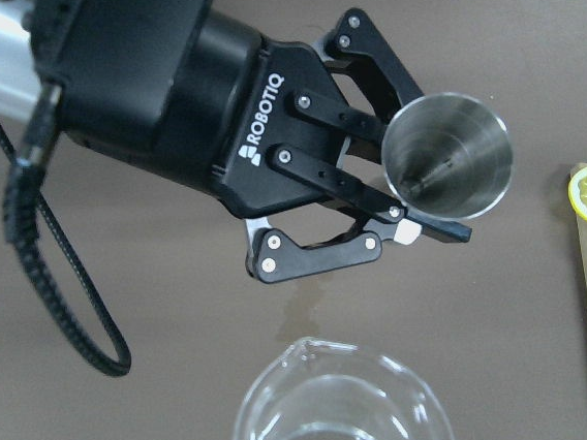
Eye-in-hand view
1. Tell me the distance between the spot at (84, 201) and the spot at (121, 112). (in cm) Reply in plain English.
~32.9 centimeters
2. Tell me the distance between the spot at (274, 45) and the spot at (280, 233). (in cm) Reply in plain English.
~7.7 centimeters
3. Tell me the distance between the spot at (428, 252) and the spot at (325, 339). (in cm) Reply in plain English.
~11.8 centimeters
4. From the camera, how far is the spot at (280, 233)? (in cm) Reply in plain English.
19.7 centimeters, roughly.
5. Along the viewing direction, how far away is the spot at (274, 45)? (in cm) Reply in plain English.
It's 19.5 centimeters away.
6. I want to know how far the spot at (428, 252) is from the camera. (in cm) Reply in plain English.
Roughly 41.9 centimeters.
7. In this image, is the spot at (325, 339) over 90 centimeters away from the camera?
no
